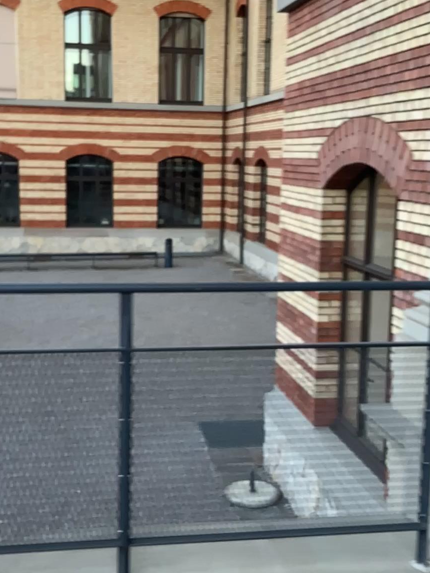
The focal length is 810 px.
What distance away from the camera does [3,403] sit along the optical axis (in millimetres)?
2578

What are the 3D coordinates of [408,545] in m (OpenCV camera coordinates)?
(0.70, 0.95, 2.98)

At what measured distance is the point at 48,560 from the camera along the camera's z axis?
2818 millimetres

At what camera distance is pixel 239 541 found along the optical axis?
297 cm

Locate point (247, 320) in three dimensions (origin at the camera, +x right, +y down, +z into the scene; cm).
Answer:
(11, 11, 269)

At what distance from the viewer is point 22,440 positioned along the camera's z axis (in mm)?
2607

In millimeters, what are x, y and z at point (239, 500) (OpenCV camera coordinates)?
(84, 732, 2775)

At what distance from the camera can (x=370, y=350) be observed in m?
2.78

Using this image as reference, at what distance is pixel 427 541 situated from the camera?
2.96 metres

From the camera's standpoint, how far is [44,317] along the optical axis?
101 inches

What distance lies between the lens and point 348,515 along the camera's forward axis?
2871mm

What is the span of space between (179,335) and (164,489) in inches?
21.0

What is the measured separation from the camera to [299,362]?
273 centimetres
